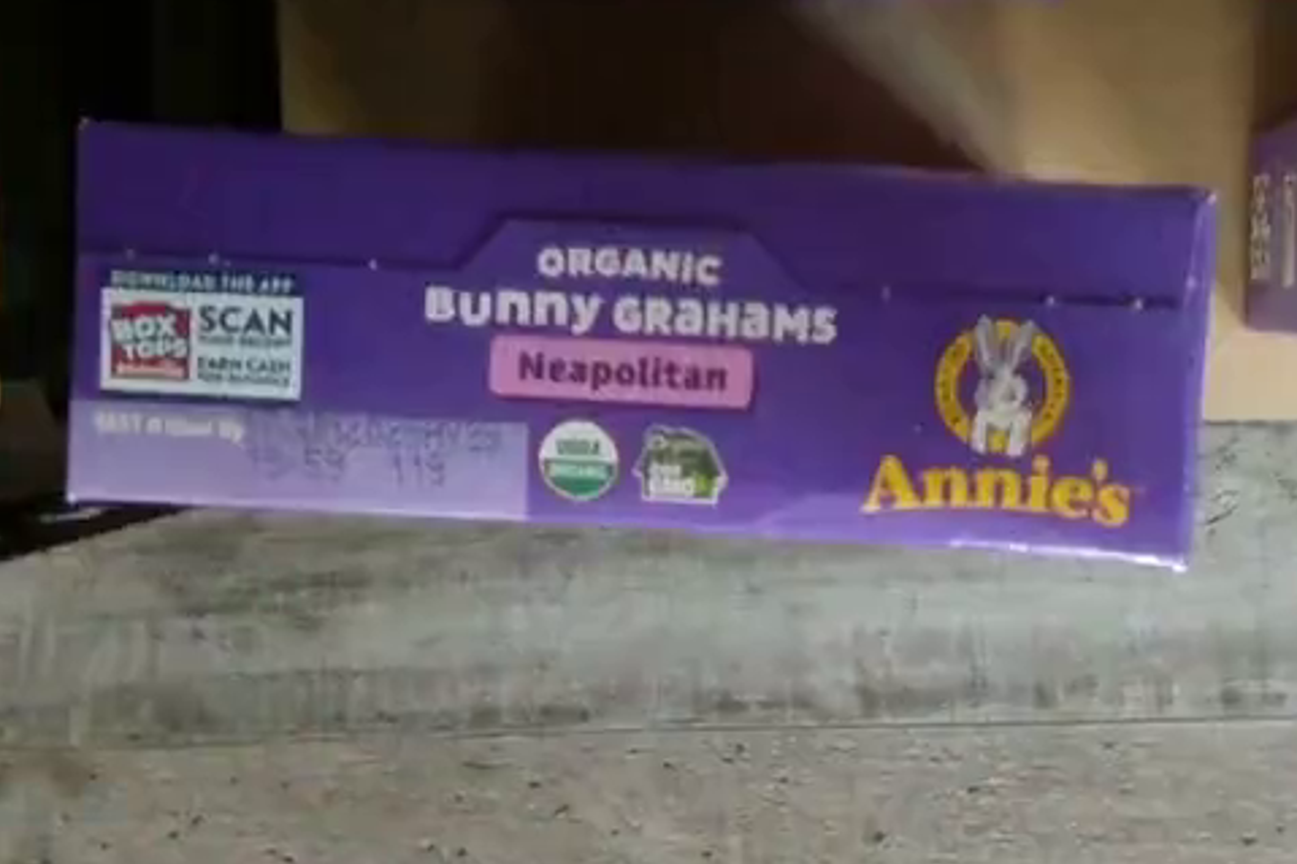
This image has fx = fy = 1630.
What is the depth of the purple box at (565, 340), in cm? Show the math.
True size ≈ 13.4 cm
Endpoints: (78, 311), (1199, 378)
Size in the image = sqrt((1199 - 78)^2 + (378 - 311)^2) = 1123 px
Distance = focal length * true size / size in the image = 1630 * 13.4 / 1123 = 19.4 cm
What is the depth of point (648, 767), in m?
0.468
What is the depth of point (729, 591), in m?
0.468
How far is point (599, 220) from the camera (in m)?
0.194
